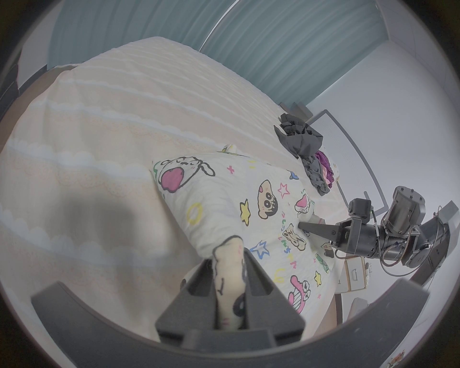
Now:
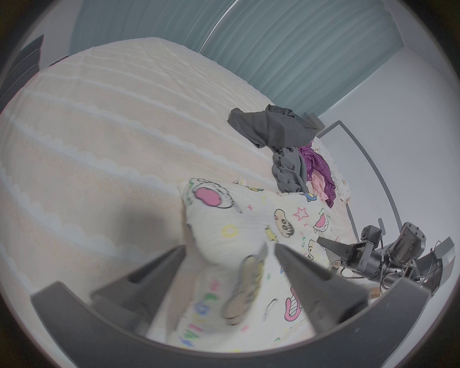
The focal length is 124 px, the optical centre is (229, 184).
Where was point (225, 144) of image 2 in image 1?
[291, 163]
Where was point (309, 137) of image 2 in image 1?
[320, 144]
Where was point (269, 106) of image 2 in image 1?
[285, 114]
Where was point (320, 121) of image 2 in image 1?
[308, 109]
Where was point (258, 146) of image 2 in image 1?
[297, 158]
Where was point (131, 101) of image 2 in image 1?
[250, 140]
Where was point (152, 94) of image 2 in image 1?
[251, 130]
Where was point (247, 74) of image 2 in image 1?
[245, 71]
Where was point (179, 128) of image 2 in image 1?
[278, 159]
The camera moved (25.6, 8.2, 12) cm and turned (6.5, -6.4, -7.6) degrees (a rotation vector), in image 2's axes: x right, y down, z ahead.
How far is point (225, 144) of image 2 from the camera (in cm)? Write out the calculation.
In image 1: (291, 163)
Lens distortion: too large to triangulate
Estimated depth ≈ 23.6 cm
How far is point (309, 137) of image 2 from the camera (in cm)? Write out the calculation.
In image 1: (320, 144)
Lens distortion: too large to triangulate
Estimated depth ≈ 36.1 cm
